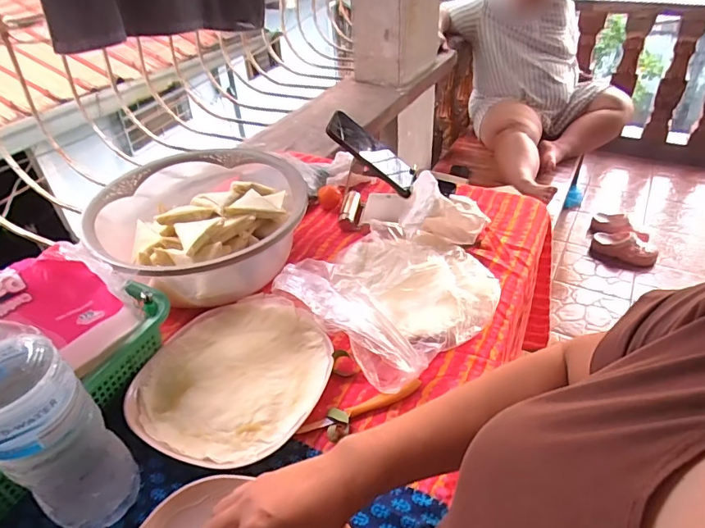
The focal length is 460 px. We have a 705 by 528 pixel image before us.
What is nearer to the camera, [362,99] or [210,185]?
[210,185]

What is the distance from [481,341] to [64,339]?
0.47 meters

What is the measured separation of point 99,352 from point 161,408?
9.3 centimetres

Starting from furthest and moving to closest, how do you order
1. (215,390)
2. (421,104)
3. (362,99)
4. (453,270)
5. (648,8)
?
(648,8)
(421,104)
(362,99)
(453,270)
(215,390)

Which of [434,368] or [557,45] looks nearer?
[434,368]

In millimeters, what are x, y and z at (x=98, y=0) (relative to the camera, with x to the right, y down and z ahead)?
(-477, -496, 870)

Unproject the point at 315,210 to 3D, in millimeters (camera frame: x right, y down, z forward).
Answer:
(-66, -95, 821)

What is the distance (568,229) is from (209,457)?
6.706ft

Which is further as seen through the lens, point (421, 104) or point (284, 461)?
point (421, 104)

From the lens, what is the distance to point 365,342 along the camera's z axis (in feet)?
1.66

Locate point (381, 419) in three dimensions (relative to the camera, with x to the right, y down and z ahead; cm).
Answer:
(3.1, 16.8, 49.9)

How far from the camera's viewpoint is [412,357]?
0.52 metres

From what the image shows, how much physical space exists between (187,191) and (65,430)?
2.610 ft

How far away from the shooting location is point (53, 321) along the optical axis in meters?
0.47

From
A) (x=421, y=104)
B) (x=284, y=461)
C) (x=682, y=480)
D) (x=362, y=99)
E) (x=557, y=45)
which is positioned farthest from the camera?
(x=557, y=45)

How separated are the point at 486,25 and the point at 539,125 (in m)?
0.46

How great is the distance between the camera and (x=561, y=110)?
1.89 m

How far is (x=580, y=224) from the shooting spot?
7.036 feet

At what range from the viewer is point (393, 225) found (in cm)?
72.7

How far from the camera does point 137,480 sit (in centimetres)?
46.6

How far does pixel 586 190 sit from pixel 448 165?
2.837 ft

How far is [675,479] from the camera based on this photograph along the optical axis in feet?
0.56

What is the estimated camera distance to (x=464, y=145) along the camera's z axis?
2.02 meters
